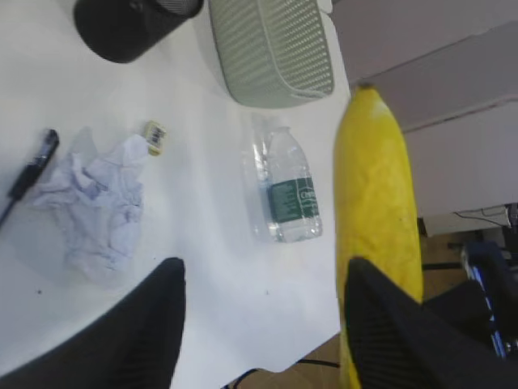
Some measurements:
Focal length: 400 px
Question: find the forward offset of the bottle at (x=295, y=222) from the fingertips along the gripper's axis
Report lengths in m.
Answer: 0.357

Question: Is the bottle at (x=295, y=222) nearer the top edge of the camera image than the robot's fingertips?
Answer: yes

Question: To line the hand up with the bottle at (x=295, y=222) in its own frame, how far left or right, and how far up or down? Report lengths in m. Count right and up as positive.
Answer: [0.042, -0.160]

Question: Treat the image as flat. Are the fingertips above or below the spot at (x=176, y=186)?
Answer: below

